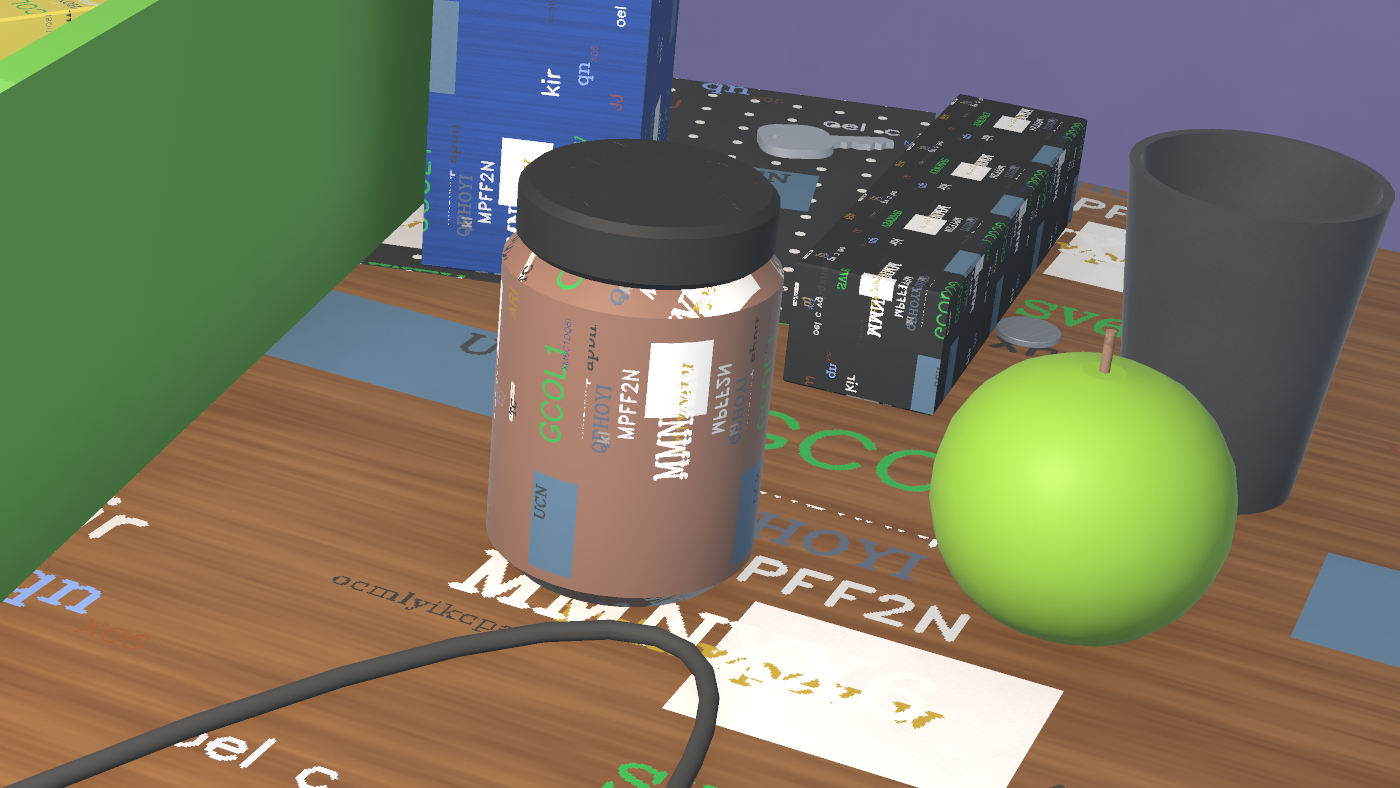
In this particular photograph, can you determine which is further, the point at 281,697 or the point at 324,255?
the point at 324,255

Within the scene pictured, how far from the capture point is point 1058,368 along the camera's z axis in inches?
23.39

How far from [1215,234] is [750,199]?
5.08 inches

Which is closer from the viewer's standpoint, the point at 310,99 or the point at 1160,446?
the point at 1160,446

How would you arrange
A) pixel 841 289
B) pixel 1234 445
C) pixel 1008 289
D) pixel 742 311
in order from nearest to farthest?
pixel 742 311 → pixel 1234 445 → pixel 841 289 → pixel 1008 289

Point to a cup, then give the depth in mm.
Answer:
(1248, 283), 643 mm

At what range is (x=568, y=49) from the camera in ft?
2.455

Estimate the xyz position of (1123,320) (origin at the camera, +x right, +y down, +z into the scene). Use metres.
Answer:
(0.113, -0.020, 0.681)

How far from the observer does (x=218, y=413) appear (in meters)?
0.680

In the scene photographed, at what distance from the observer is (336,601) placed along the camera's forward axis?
0.598 meters

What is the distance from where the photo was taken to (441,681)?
57.0cm

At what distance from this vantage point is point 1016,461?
0.578 metres

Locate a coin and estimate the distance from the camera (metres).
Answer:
[1028, 332], 0.773 metres

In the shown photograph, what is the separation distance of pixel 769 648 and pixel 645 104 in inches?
8.74

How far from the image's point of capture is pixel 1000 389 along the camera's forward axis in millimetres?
594

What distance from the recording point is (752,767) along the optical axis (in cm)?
55.0

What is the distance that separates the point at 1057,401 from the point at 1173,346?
0.089 metres

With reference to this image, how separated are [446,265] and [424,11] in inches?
3.19

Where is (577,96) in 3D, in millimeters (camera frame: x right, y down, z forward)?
(-36, -87, 754)
